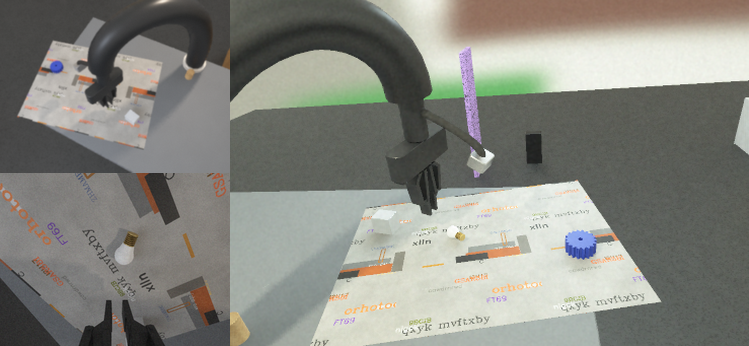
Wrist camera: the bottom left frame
* **depth reading for the bulb @ (126, 249):** 14.7 cm
* **lens-to-surface at (12, 309) distance:** 148.7 cm
* **lens-to-surface at (10, 326) distance:** 162.9 cm
* **the surface at (144, 252) z distance from camera:** 17.1 cm
